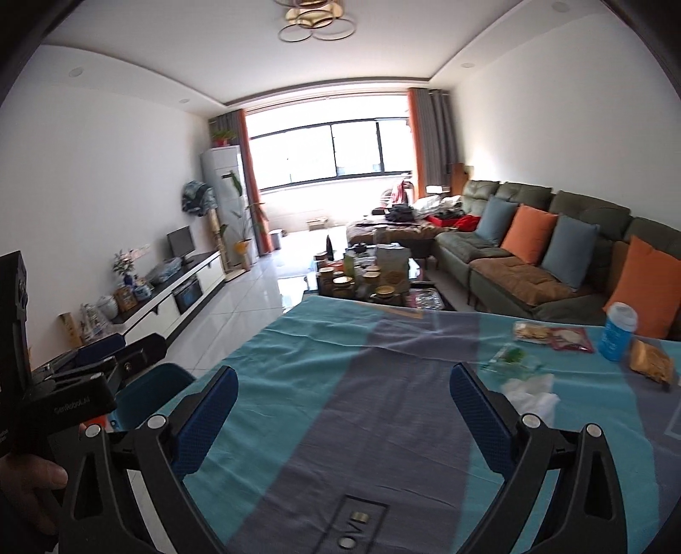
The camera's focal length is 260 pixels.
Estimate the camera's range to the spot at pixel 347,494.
Approximately 18.0 cm
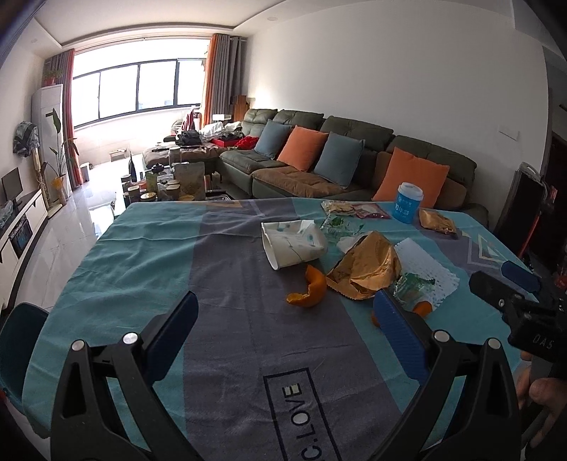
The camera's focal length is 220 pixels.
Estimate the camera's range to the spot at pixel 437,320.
Approximately 20.4 cm
